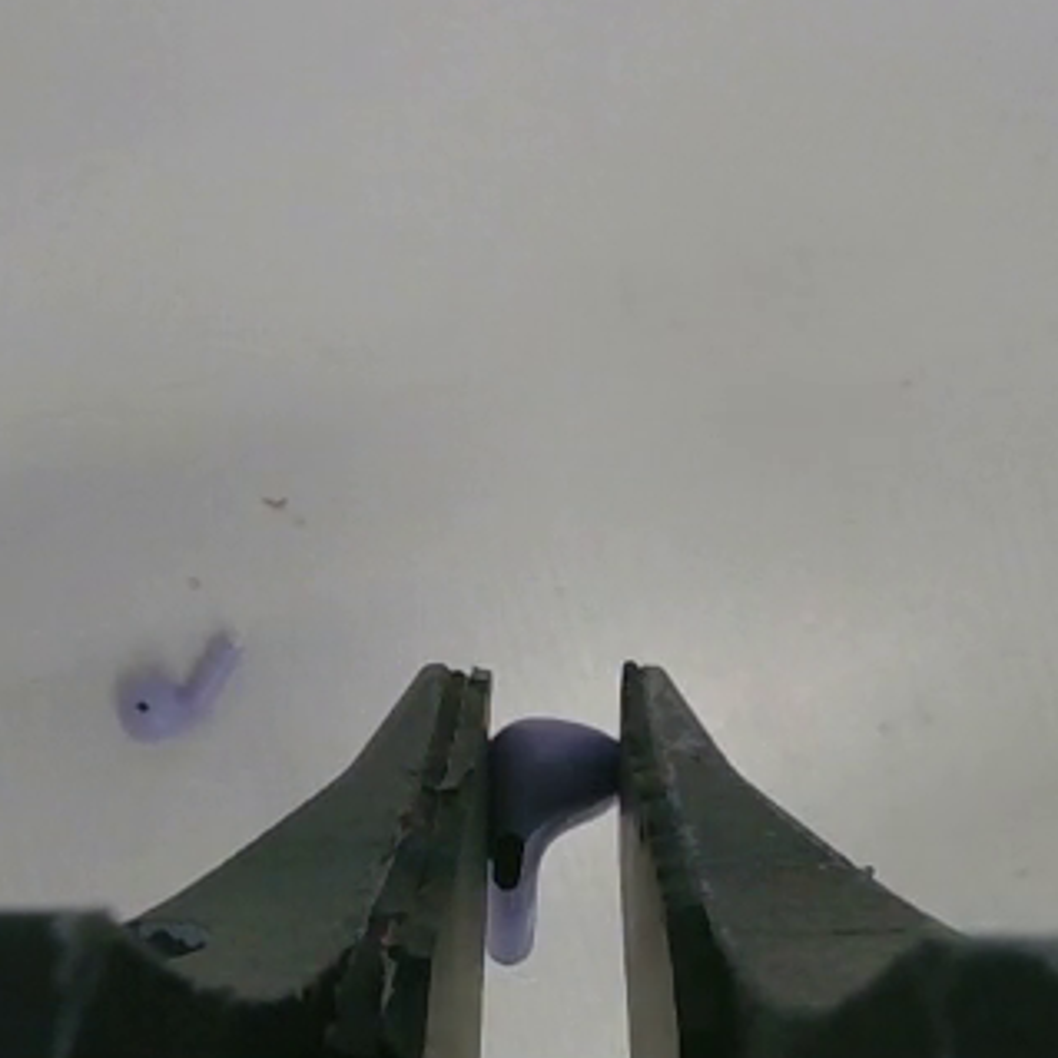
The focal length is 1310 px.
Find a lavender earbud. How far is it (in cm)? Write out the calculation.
Location: (160, 708)
Endpoints: (120, 721), (238, 666)
Size in pixels = √((238 - 120)² + (721 - 666)²) = 130 px
Real size ≈ 3.0 cm
Distance = focal length · real size / size in pixels = 1310 · 3.0 / 130 = 30.2 cm
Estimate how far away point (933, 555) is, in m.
0.348
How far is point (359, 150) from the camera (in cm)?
33.5
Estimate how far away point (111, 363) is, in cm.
32.0
